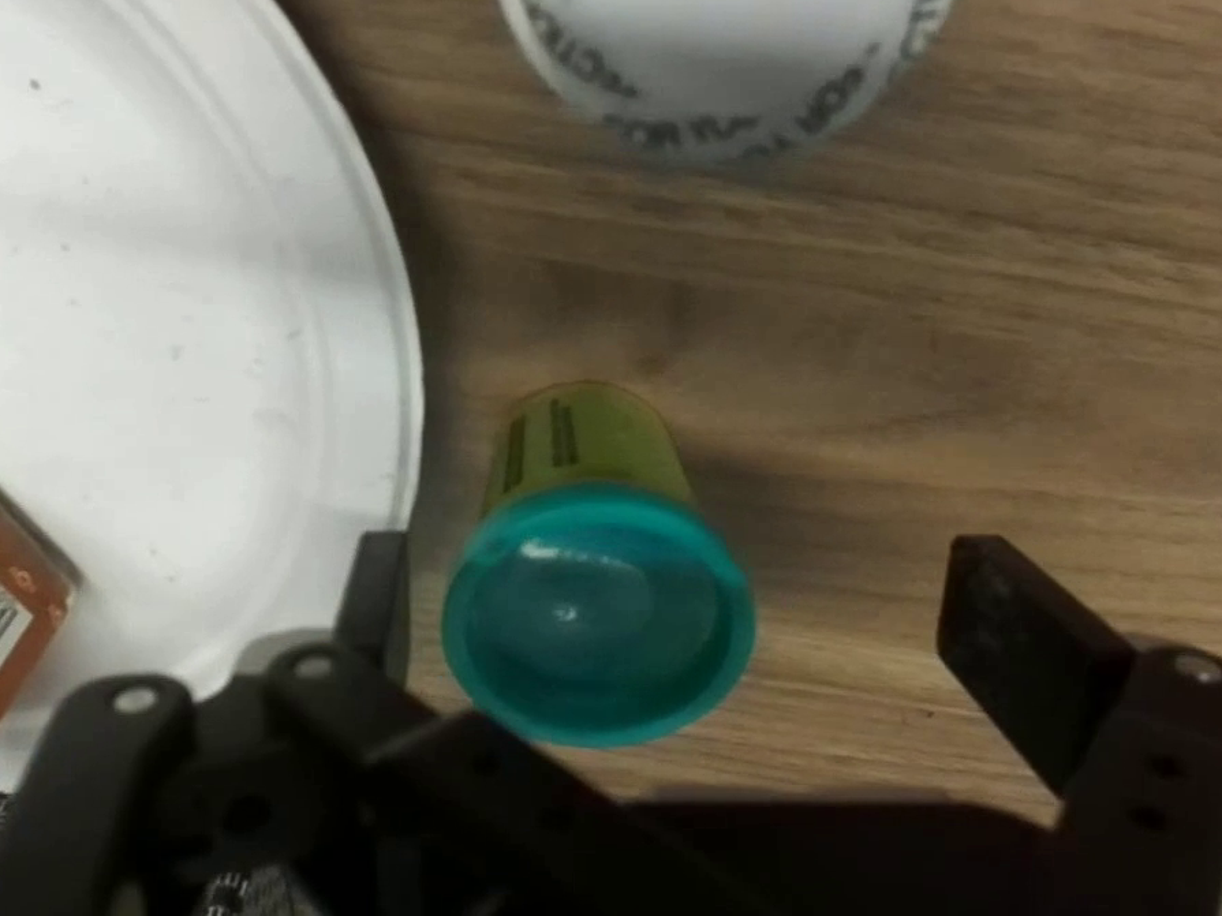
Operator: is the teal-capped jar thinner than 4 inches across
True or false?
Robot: true
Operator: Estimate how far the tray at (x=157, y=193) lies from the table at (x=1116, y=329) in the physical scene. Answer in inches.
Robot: 7.2 inches
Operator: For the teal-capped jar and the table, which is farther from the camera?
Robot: the table
